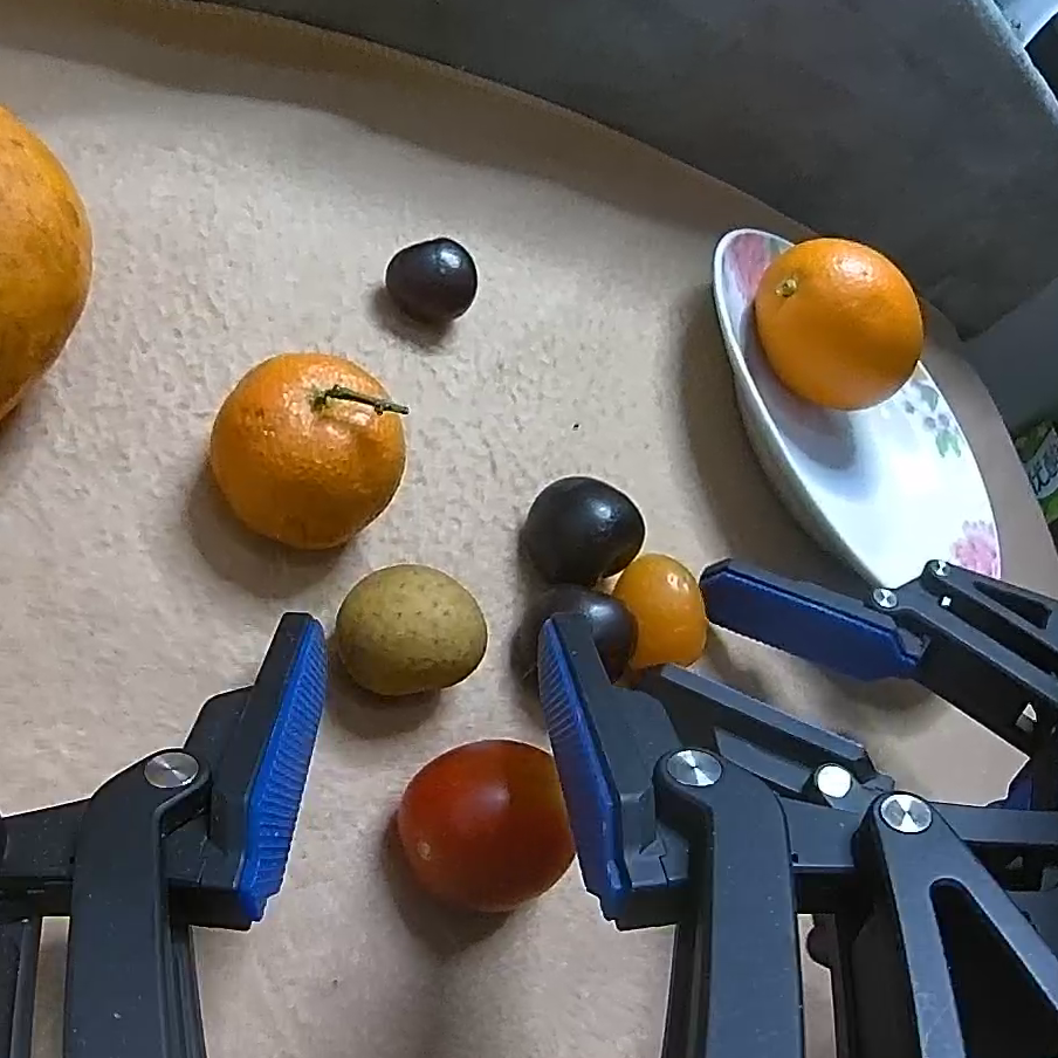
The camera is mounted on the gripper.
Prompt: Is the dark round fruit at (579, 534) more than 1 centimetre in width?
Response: yes

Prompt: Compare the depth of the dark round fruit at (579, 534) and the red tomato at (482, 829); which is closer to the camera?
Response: the red tomato

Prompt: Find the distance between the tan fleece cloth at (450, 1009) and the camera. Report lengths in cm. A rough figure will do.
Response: approximately 10 centimetres

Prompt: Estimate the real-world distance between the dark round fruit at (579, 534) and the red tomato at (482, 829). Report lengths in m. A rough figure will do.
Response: approximately 0.07 metres

